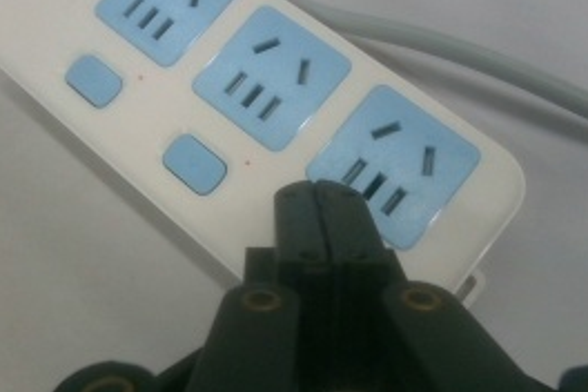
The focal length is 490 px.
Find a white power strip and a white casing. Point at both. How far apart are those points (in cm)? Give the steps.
White power strip: at (217, 94), depth ~ 13.8 cm
White casing: at (36, 25), depth ~ 15.1 cm
Gap across the image ~ 6.3 cm
Depth gap = 15.1 - 13.8 = 1.3 cm
Straight-line distance = sqrt(gap across the image**2 + depth gap**2) = sqrt(6.3**2 + 1.3**2) = 6.4 cm
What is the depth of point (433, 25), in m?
0.167
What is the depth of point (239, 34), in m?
0.141
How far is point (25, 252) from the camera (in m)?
0.165
